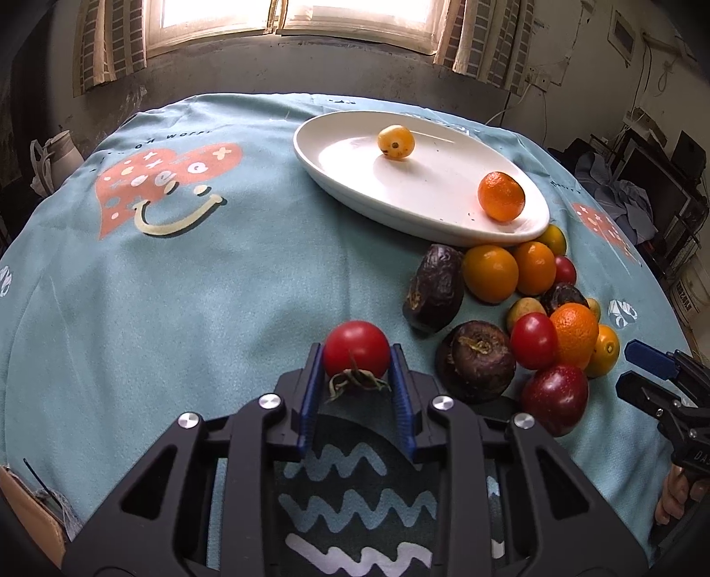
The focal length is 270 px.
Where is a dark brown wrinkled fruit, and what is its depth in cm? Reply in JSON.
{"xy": [435, 295], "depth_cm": 12.0}
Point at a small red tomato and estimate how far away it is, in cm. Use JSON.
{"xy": [533, 337], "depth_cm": 11.4}
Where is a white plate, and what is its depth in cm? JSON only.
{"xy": [425, 195], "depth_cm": 23.0}
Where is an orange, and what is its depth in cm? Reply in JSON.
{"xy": [489, 267], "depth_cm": 15.1}
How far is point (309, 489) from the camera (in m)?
0.085
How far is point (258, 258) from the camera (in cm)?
15.5
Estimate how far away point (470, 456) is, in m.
0.055
